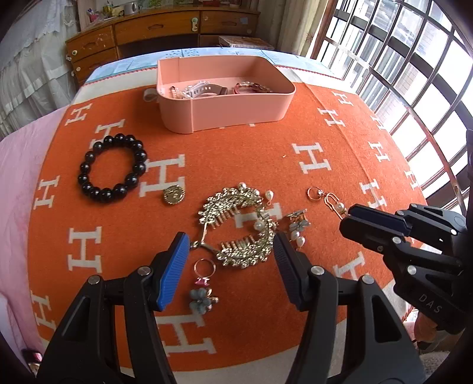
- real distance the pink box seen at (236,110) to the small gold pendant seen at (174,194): 0.117 metres
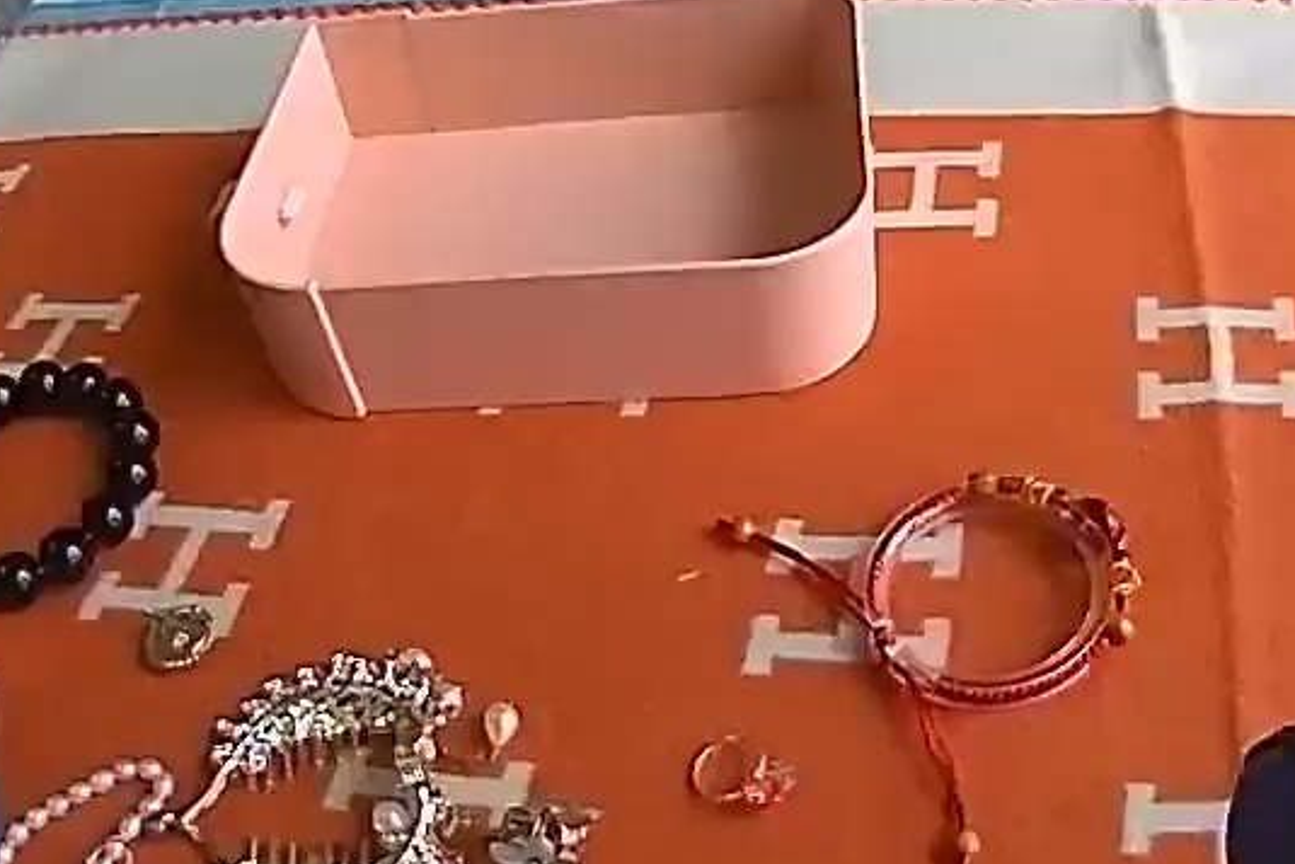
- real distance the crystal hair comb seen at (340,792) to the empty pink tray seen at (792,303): 0.162 metres
